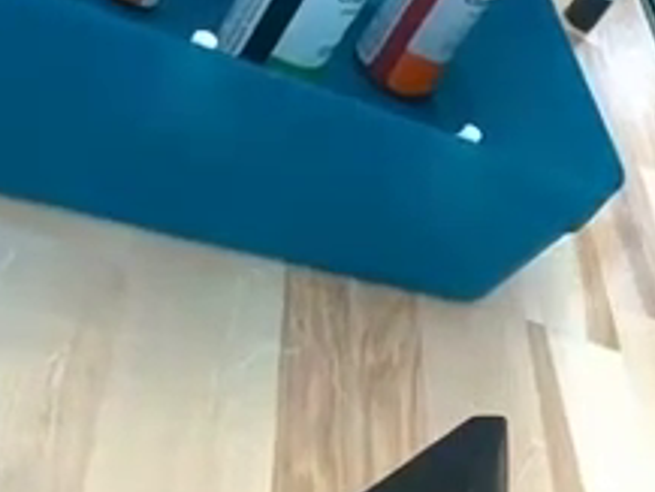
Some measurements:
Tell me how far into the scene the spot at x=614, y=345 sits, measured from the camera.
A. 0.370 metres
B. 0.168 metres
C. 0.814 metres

A

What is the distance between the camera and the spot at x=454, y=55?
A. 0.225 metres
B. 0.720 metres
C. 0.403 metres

C

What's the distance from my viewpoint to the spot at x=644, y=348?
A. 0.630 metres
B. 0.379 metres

B

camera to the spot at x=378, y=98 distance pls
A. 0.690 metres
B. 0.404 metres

B

